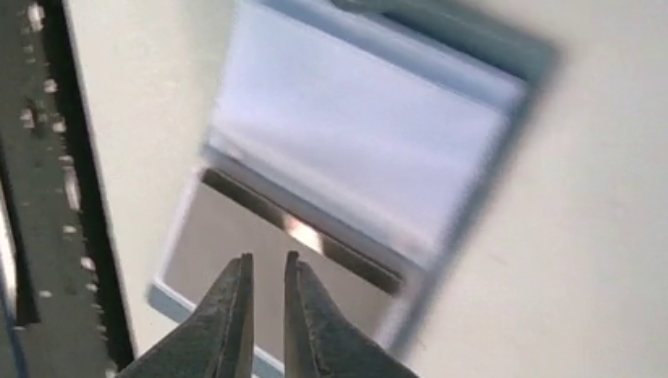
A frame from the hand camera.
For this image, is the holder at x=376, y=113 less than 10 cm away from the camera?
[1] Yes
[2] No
2
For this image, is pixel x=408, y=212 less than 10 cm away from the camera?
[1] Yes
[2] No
2
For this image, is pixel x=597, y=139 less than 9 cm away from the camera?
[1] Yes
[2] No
2
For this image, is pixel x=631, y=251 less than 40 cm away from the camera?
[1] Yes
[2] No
1
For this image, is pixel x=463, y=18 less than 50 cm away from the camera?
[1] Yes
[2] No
1
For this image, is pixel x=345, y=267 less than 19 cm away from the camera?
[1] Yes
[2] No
2
